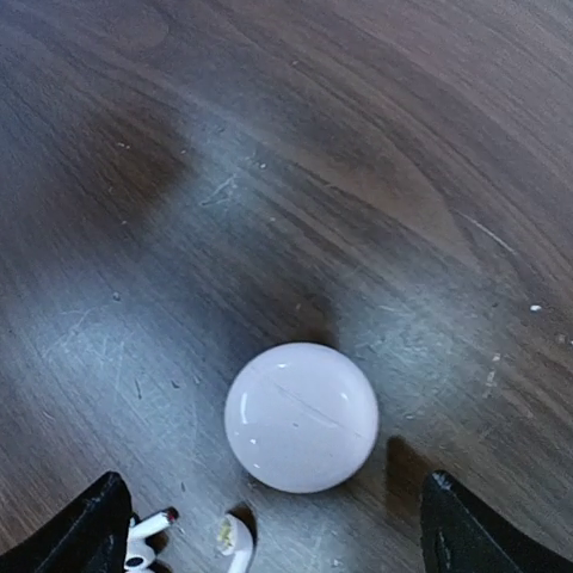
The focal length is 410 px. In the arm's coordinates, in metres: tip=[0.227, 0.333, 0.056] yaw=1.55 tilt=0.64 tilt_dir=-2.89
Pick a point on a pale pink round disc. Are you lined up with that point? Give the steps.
Pale pink round disc: pixel (301, 405)
Going straight down, the gripper lands at: (291, 474)
Offset right in the picture ≈ 0.004 m
Offset up in the picture ≈ 0.022 m
Picture right, in the arm's axes = (cos(yaw), sin(yaw)) = (cos(1.55), sin(1.55)) = (0.021, 1.000)
Picture up, in the arm's axes = (-sin(yaw), cos(yaw)) = (-1.000, 0.021)
Move = offset right * picture right + offset up * picture up = 0.004 * (0.021, 1.000) + 0.022 * (-1.000, 0.021) = (-0.022, 0.004) m
Goal = tip + move = (0.227, 0.333) + (-0.022, 0.004) = (0.205, 0.337) m
Distance to move = sqrt((-0.022)^2 + 0.004^2) = 0.022 m
Lined up (within 0.02 m)? 0.022 >= 0.02, so no
